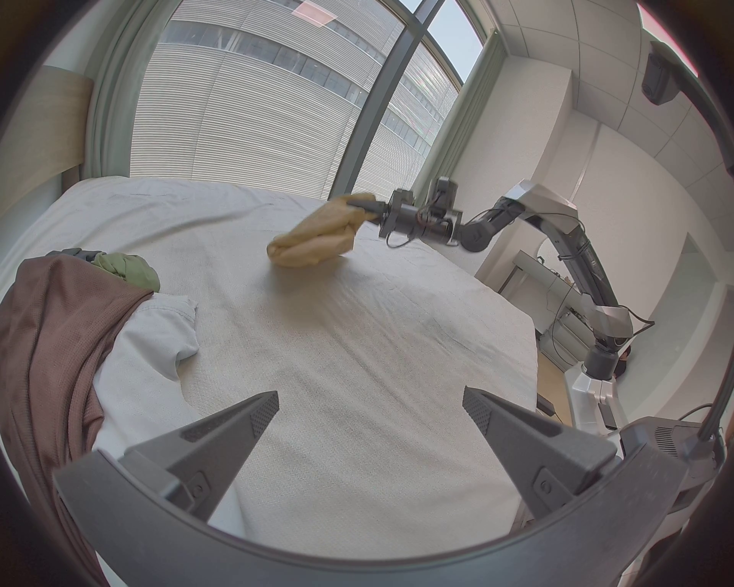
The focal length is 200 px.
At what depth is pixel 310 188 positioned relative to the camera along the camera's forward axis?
1277 millimetres

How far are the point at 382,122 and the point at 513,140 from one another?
135.7 centimetres

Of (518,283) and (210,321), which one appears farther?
(518,283)

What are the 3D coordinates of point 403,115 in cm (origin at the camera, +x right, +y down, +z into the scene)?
(29.1, -143.0, 124.2)

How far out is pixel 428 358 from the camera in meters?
0.343

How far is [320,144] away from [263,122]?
412 mm

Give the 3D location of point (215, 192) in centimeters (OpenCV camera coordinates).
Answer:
(-60.0, -40.3, 61.5)

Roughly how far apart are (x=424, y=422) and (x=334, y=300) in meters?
0.256

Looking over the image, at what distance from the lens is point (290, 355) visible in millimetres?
241

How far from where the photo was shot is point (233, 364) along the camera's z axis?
0.196 m

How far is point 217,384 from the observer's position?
0.169 meters

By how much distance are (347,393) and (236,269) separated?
29.0 centimetres

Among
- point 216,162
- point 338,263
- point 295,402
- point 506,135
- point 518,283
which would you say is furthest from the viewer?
point 518,283

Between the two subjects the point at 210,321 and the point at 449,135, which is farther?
the point at 449,135

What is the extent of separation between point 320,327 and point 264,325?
8.5 centimetres

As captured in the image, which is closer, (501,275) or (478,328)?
(478,328)

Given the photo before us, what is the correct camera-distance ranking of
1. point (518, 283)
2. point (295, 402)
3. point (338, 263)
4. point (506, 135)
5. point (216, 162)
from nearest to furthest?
point (295, 402)
point (338, 263)
point (216, 162)
point (506, 135)
point (518, 283)

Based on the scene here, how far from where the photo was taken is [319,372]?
239 mm

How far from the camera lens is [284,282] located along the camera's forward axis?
35.7cm

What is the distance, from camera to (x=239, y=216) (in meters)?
0.507

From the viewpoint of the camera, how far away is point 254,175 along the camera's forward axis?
96.6 cm

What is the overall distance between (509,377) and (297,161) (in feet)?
4.921

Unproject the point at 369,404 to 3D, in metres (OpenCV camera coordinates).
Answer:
(0.003, 0.138, 0.227)
